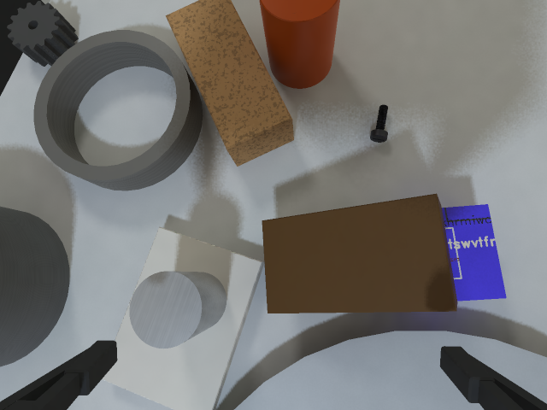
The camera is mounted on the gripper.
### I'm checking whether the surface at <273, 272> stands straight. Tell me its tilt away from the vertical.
~66 degrees.

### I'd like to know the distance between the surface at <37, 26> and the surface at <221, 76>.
~14 centimeters.

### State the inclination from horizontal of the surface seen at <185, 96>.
~0 degrees.

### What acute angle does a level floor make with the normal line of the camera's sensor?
~78 degrees.

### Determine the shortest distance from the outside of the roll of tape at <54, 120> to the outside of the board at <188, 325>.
~3 centimeters.

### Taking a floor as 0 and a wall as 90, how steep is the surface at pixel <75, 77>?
~90 degrees.

